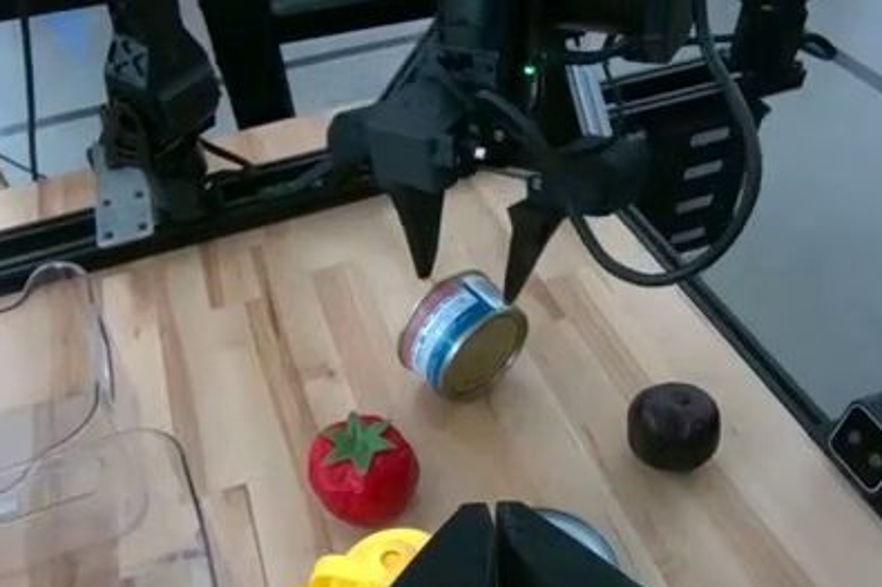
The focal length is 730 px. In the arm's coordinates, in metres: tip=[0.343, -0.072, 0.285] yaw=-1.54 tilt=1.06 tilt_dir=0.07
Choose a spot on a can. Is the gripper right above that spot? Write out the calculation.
Can: pixel (463, 335)
Going straight down, the gripper lands: below the picture
Offset right in the picture ~ -0.007 m
Offset up in the picture ~ 0.275 m
Picture right, in the arm's axes = (cos(yaw), sin(yaw)) = (cos(-1.54), sin(-1.54)) = (0.031, -1.000)
Picture up, in the arm's axes = (-sin(yaw), cos(yaw)) = (1.000, 0.031)
Move = offset right * picture right + offset up * picture up = -0.007 * (0.031, -1.000) + 0.275 * (1.000, 0.031) = (0.275, 0.016) m
New position = tip + move = (0.343, -0.072) + (0.275, 0.016) = (0.618, -0.056) m
Length of the move = sqrt(0.275**2 + 0.016**2) = 0.275 m
Lined up (within 0.02 m)? 0.275 >= 0.02, so no
